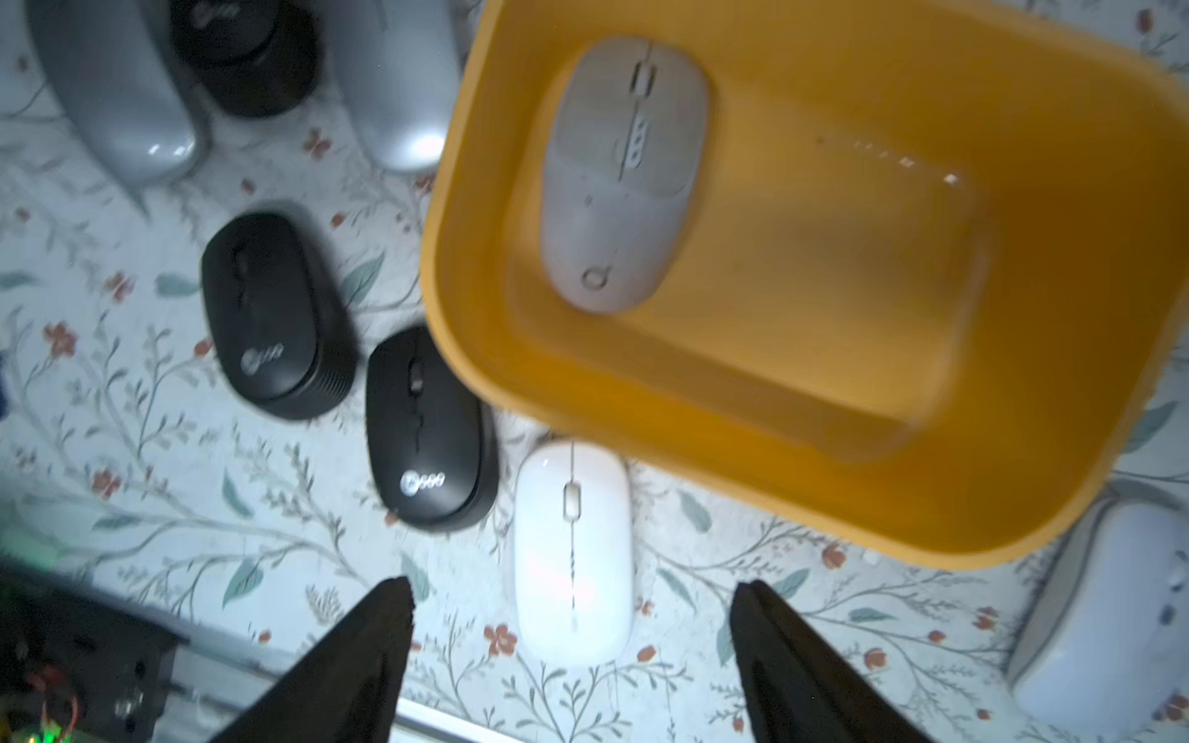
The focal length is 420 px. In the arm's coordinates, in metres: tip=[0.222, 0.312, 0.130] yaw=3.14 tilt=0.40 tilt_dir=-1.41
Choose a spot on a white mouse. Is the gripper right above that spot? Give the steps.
White mouse: at (633, 112)
Where the gripper would land: (595, 457)
Error right in the picture ~ 0.016 m
Error up in the picture ~ 0.139 m
Picture right, in the arm's axes = (cos(yaw), sin(yaw)) = (cos(3.14), sin(3.14)) = (-1.000, 0.002)
Picture up, in the arm's axes = (-sin(yaw), cos(yaw)) = (-0.002, -1.000)
Move = error right * picture right + error up * picture up = 0.016 * (-1.000, 0.002) + 0.139 * (-0.002, -1.000) = (-0.016, -0.139) m
Target = tip + move = (0.222, 0.312) + (-0.016, -0.139) = (0.206, 0.173) m
Length of the move = sqrt((-0.016)**2 + (-0.139)**2) = 0.140 m
Lined up (within 0.02 m)? 0.140 >= 0.02, so no
